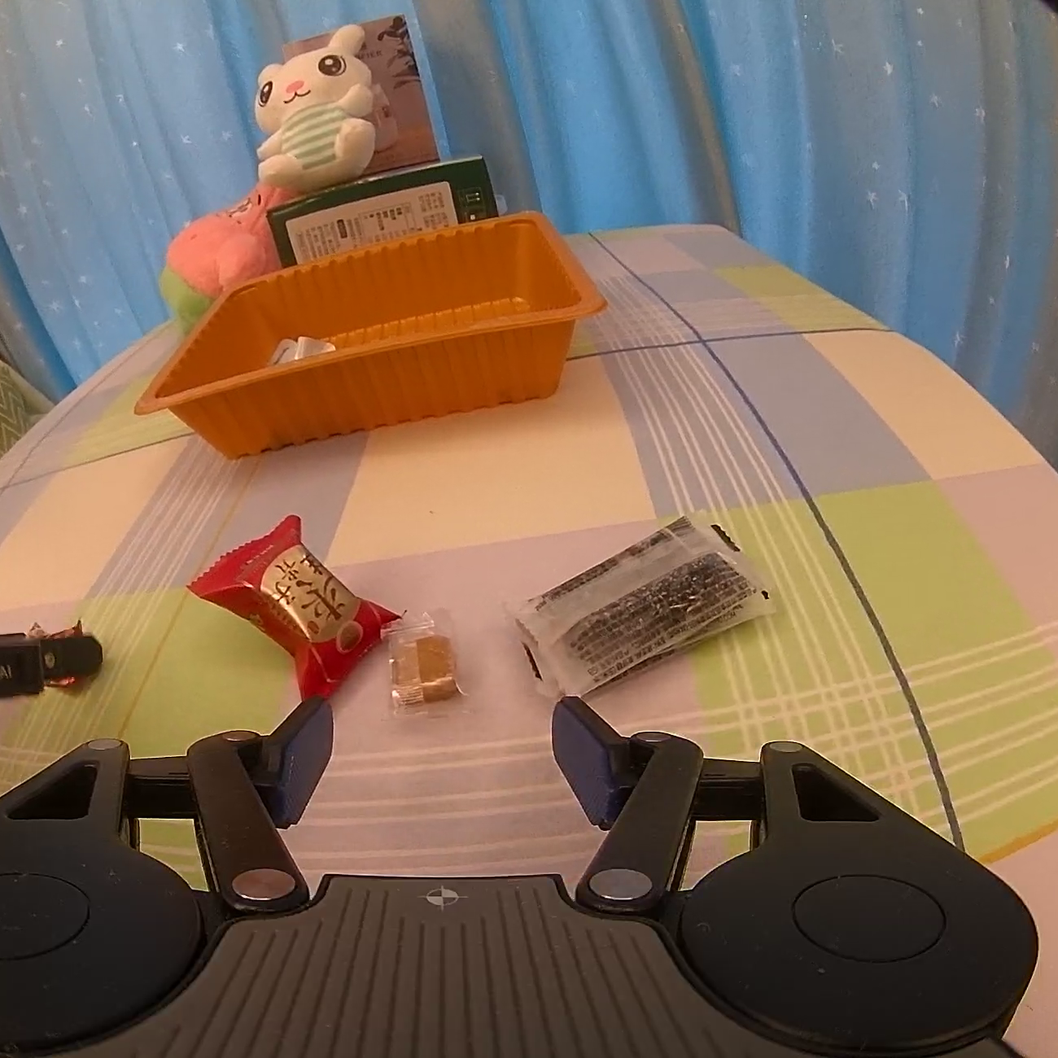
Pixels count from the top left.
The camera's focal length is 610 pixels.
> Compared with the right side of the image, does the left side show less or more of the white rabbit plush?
more
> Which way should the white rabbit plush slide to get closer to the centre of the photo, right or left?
right
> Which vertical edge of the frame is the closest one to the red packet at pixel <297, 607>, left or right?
left
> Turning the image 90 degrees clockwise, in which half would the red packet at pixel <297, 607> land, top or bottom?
top
